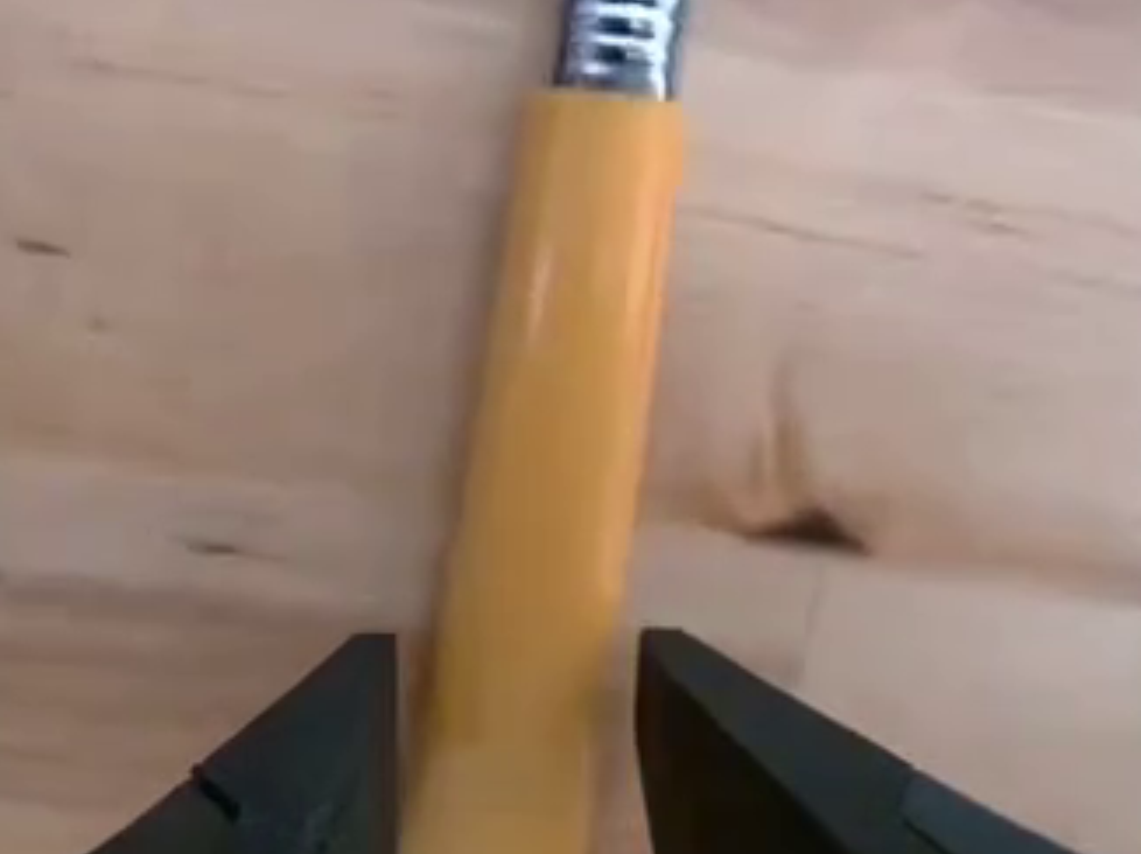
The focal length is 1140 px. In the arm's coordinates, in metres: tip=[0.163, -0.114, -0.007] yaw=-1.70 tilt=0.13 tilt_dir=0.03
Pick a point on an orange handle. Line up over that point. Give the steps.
Orange handle: pixel (551, 449)
Spot straight below the gripper: (532, 662)
Gap right in the picture ~ 0.001 m
Gap up in the picture ~ 0.021 m
Picture right, in the arm's axes = (cos(yaw), sin(yaw)) = (cos(-1.70), sin(-1.70)) = (-0.129, -0.992)
Picture up, in the arm's axes = (-sin(yaw), cos(yaw)) = (0.992, -0.129)
Move = gap right * picture right + gap up * picture up = 0.001 * (-0.129, -0.992) + 0.021 * (0.992, -0.129) = (0.021, -0.004) m
Target = tip + move = (0.163, -0.114) + (0.021, -0.004) = (0.184, -0.118) m
Distance to move = sqrt(0.021**2 + (-0.004)**2) = 0.021 m
Lined up already (within 0.02 m)? 0.021 >= 0.02, so no
